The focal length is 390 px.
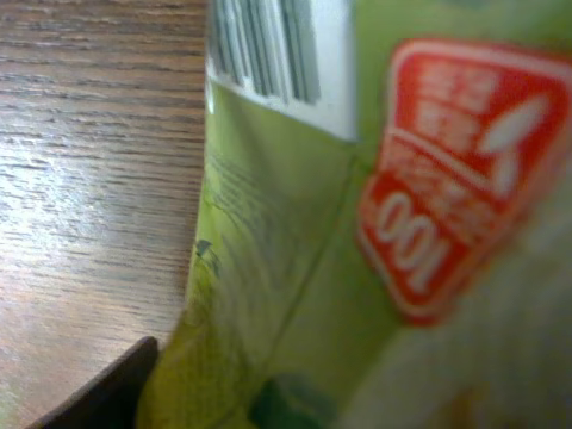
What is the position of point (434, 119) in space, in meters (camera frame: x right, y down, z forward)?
(0.023, -0.015, 0.063)

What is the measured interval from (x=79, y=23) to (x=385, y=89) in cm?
5.1

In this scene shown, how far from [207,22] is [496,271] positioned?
0.212 ft

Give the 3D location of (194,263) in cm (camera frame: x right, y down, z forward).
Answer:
(-2.1, 1.1, 8.8)

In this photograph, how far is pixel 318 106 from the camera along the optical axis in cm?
6.4

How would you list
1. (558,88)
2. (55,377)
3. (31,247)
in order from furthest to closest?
1. (55,377)
2. (31,247)
3. (558,88)

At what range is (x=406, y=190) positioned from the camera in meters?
0.067

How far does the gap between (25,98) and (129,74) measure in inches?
0.87

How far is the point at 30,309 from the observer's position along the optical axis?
0.104m

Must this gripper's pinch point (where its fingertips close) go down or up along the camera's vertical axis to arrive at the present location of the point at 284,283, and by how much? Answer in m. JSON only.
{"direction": "up", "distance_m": 0.021}

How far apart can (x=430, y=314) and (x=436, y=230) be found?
0.015 metres

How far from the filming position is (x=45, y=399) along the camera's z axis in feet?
0.438

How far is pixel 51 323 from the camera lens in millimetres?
107

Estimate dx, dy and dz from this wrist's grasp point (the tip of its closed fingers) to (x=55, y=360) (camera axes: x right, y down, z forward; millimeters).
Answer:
(-67, 12, 23)

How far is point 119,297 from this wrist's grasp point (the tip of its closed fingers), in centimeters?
3.9

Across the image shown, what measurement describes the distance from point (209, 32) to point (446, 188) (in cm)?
4.7

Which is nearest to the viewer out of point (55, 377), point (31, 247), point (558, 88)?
point (558, 88)

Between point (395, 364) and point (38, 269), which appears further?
point (38, 269)

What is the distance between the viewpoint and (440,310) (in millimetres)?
71

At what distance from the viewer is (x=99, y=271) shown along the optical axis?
9.3cm

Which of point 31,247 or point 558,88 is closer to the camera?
point 558,88

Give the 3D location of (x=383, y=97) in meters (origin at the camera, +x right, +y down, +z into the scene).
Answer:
(0.015, -0.019, 0.062)

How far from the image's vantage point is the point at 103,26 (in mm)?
61

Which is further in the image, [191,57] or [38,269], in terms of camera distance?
[38,269]

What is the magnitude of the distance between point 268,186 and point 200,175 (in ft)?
0.047

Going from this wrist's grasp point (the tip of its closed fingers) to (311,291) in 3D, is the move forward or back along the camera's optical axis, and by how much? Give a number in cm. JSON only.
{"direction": "back", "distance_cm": 2.1}

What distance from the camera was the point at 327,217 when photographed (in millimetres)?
71
